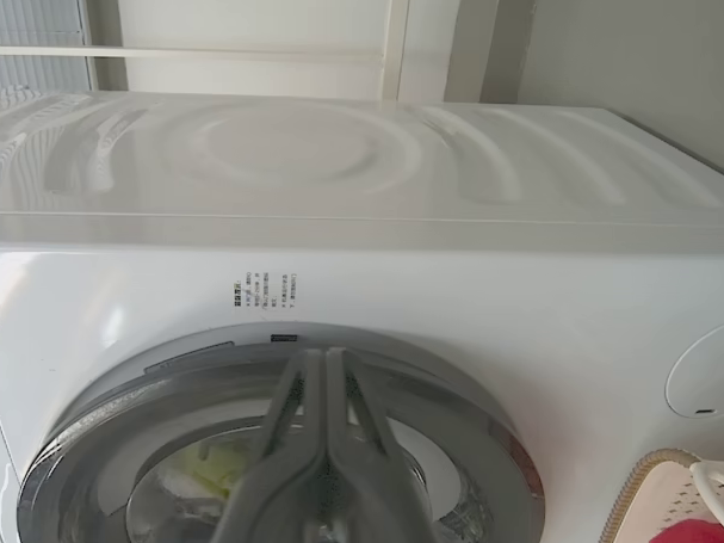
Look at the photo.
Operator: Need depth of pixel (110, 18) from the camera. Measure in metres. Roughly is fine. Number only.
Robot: 0.99
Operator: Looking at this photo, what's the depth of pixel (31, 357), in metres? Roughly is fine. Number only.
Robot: 0.38
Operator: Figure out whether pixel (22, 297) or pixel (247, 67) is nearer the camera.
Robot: pixel (22, 297)
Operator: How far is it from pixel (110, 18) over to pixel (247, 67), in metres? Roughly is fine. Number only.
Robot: 0.25
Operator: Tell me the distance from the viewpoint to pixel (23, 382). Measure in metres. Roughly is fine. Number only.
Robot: 0.39
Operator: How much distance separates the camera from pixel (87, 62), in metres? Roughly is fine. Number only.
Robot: 1.02
